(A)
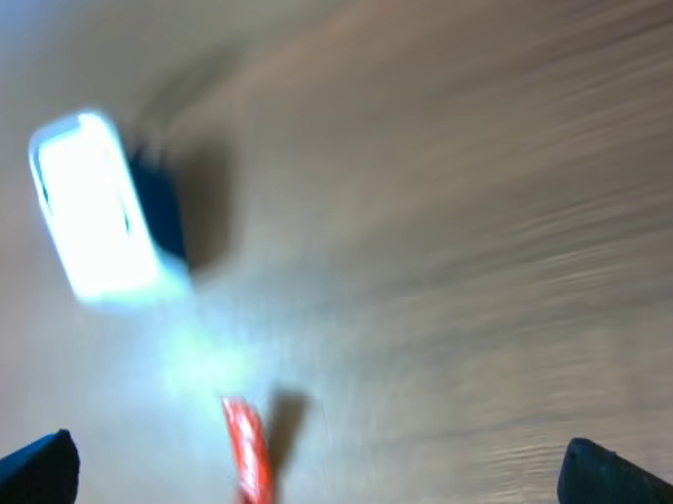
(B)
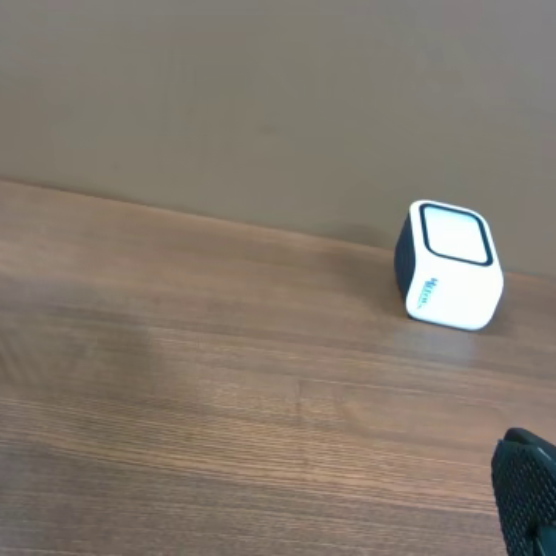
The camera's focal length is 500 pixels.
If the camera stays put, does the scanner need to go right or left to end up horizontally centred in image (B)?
Left

